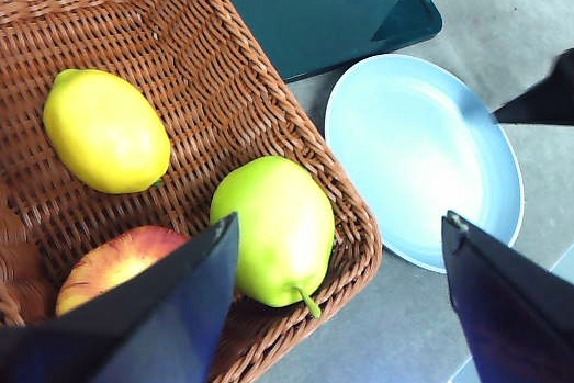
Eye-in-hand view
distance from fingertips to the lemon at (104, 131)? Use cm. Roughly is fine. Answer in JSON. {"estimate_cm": 19}
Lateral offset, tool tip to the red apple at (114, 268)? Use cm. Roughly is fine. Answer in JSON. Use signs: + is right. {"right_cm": -10}
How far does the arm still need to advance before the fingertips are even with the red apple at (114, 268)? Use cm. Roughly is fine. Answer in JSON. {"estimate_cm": 8}
